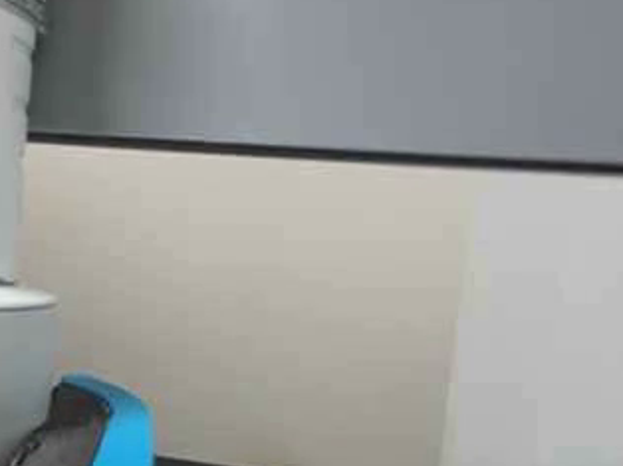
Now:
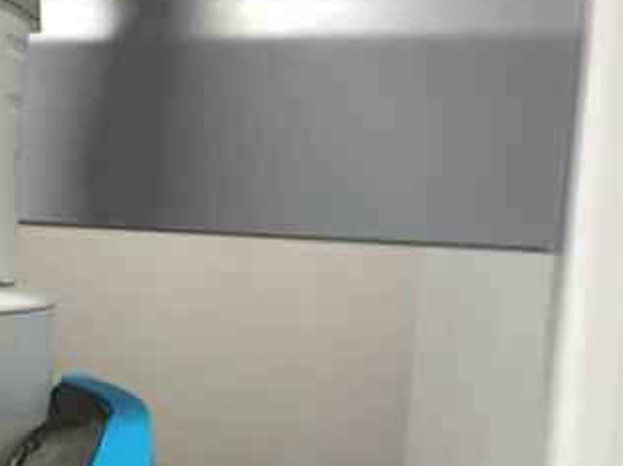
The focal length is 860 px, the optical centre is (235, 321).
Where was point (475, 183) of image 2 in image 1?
[587, 93]
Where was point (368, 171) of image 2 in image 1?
[459, 79]
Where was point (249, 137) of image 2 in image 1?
[321, 40]
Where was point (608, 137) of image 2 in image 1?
out of view
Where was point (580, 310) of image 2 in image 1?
out of view
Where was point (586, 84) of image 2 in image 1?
out of view
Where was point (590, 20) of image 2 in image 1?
out of view
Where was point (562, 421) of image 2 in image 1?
out of view
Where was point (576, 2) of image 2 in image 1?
out of view
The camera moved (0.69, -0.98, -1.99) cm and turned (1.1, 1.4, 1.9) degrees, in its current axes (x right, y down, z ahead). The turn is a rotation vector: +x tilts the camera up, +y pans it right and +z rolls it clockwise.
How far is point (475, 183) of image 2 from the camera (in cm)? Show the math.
Same point in image 1: (587, 93)
Lens distortion: small
With the camera's turn undone = (587, 93) rotated by (-1.1, -1.4, -1.9) degrees = (554, 102)
Parallax in y = 102 − 183 = -81 px
Pixels from centre = 102 − 321 = -219 px
Depth = (focal length × move down − pixels from centre × move ahead) ÷ parallax = (860 × (-0.98) − (-219) × (-1.99)) ÷ (-81) = (-842.8 − 435.81) ÷ (-81) = -1278.61 ÷ (-81) = 15.8 cm
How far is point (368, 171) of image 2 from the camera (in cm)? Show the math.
Same point in image 1: (459, 79)
Lens distortion: small
With the camera's turn undone = (459, 79) rotated by (-1.1, -1.4, -1.9) degrees = (428, 91)
Parallax in y = 91 − 171 = -80 px
Pixels from centre = 91 − 321 = -230 px
Depth = (focal length × move down − pixels from centre × move ahead) ÷ parallax = (860 × (-0.98) − (-230) × (-1.99)) ÷ (-80) = (-842.8 − 457.7) ÷ (-80) = -1300.5 ÷ (-80) = 16.3 cm
